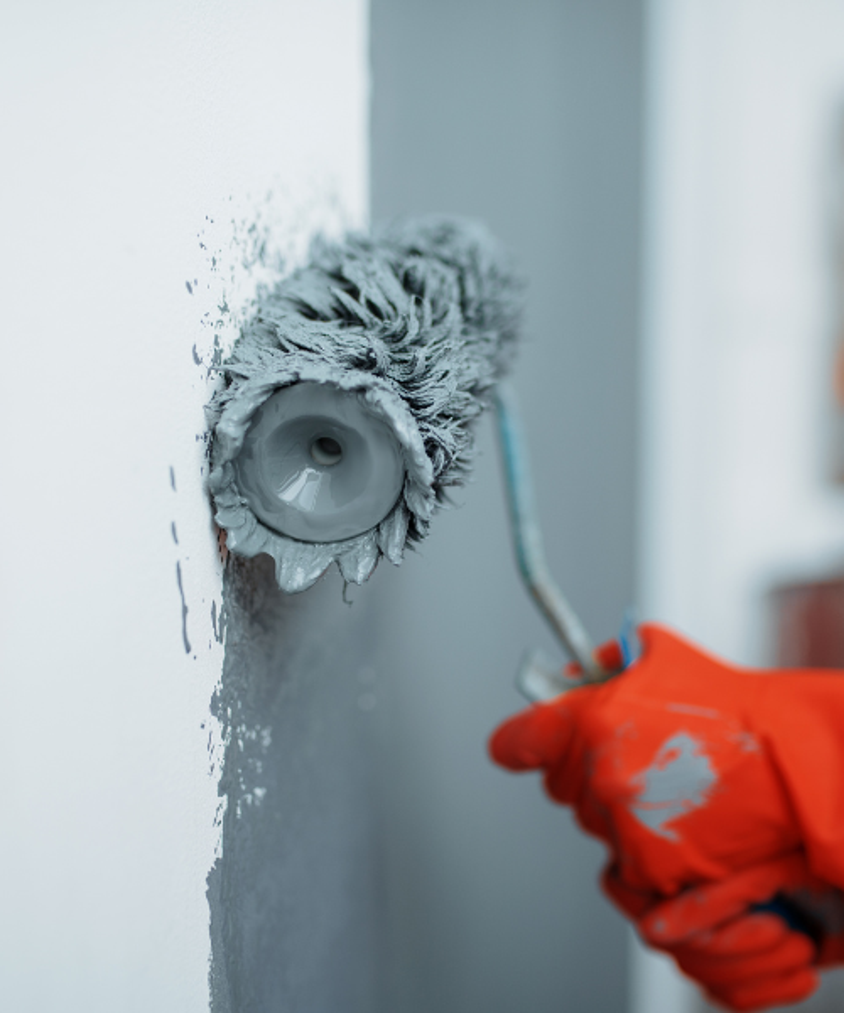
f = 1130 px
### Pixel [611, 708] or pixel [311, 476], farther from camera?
pixel [611, 708]

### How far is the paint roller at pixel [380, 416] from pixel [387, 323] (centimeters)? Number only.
4.4

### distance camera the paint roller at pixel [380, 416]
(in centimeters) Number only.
34.8

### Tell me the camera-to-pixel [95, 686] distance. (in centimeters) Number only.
32.5

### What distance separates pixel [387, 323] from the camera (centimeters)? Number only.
37.6

